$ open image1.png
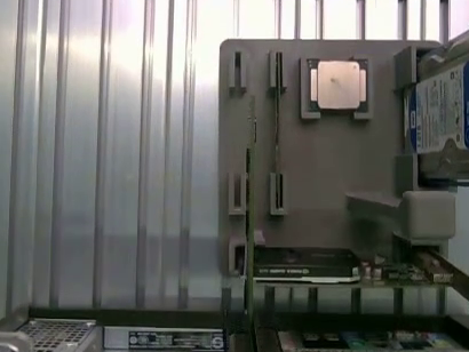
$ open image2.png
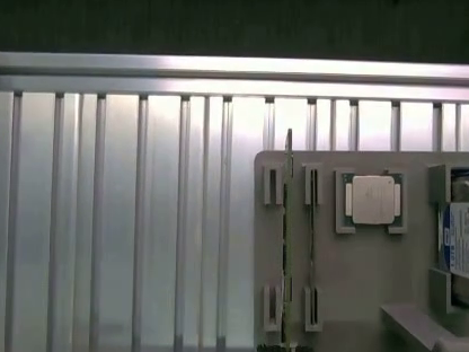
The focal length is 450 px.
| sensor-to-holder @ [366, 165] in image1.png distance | 413 mm |
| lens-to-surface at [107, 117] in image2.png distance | 430 mm |
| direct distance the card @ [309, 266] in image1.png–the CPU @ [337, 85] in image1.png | 164 mm |
